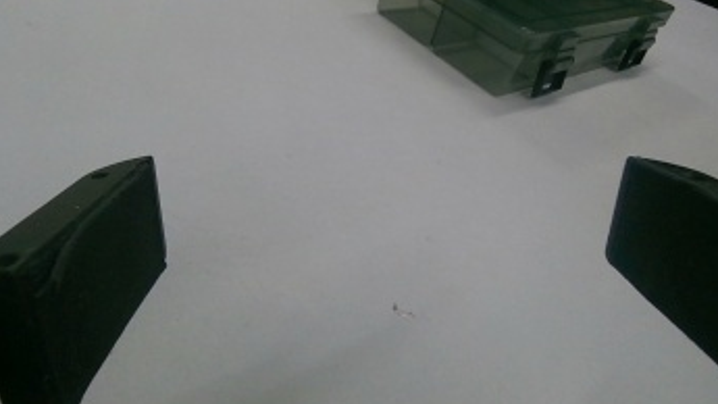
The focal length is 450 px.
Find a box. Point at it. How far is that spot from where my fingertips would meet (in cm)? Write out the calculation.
Where the fingertips would meet: at (377, 172), depth ≈ 11.2 cm
Box: at (529, 21), depth ≈ 26.7 cm
Forward = object depth − fingertip depth = 26.7 − 11.2 = 15.5 cm
Right of the fingertips ≈ 10.4 cm
Down from the fingertips ≈ -8.7 cm
Distance = √(forward² + right² + down²) = √(15.5² + 10.4² + (-8.7)²) = 20.6 cm
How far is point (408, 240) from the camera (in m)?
0.182
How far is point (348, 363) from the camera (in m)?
0.140
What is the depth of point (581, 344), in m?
0.160
